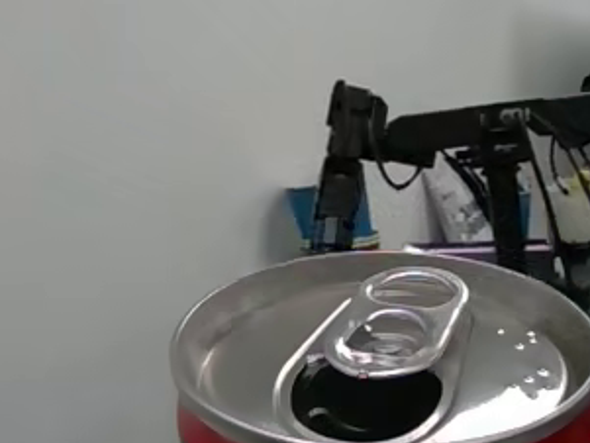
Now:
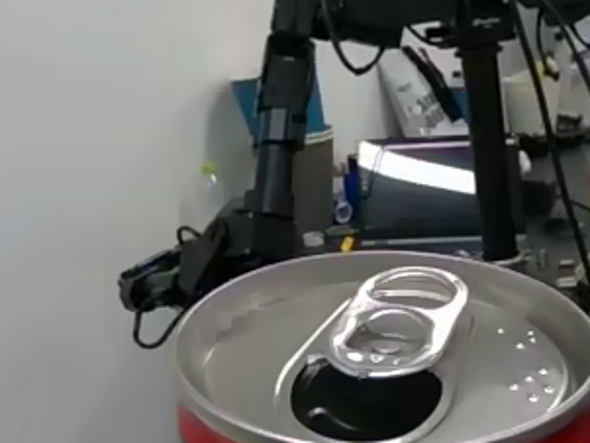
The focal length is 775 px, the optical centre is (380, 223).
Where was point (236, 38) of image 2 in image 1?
[292, 150]
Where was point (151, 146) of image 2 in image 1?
[212, 247]
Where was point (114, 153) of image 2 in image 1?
[179, 254]
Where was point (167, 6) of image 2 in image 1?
[232, 123]
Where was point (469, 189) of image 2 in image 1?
hidden
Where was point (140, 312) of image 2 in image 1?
hidden
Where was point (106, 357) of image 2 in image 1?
out of view
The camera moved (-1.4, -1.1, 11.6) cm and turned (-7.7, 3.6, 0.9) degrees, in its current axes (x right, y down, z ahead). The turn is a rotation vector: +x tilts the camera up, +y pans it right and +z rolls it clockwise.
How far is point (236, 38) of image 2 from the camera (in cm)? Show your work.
In image 1: (292, 150)
Lens distortion: small
Without the rotation = (292, 150) rotated by (7.7, -3.6, -0.9) degrees = (238, 44)
Disparity in y = 44 − 38 = 6 px, too small to triangulate
Estimated depth ≈ 179.3 cm
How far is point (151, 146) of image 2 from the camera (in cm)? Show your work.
In image 1: (212, 247)
Lens distortion: small
Without the rotation = (212, 247) rotated by (7.7, -3.6, -0.9) degrees = (159, 145)
Disparity in x = 159 − 151 = 8 px, too small to triangulate
Estimated depth ≈ 159.4 cm
